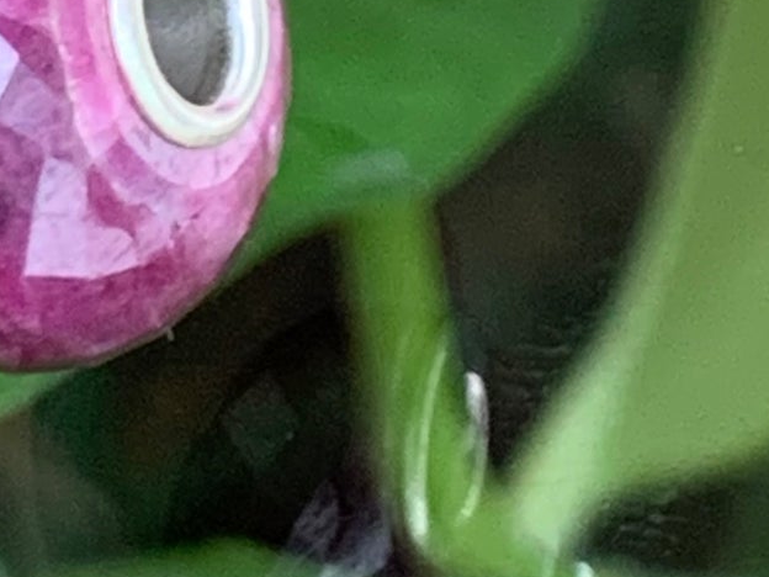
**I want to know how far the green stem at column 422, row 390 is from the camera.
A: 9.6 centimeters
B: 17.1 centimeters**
A

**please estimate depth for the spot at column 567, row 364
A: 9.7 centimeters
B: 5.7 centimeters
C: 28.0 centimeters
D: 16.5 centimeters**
A

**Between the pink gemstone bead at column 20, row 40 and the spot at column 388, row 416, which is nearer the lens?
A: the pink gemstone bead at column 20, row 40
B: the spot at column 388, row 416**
A

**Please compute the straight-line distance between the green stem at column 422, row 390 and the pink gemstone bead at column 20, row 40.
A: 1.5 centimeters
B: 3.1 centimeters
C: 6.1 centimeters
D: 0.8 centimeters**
B

